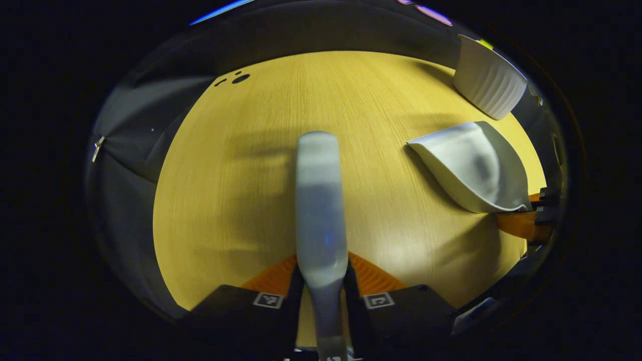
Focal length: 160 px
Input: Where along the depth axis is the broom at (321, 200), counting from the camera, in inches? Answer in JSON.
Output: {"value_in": 4.3}
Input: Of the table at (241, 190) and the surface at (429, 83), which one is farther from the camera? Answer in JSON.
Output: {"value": "surface at (429, 83)"}
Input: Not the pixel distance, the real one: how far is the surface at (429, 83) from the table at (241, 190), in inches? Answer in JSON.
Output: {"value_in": 16.9}
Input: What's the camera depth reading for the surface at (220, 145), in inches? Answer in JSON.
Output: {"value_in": 8.2}
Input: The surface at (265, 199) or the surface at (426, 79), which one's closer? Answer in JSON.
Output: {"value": "surface at (265, 199)"}
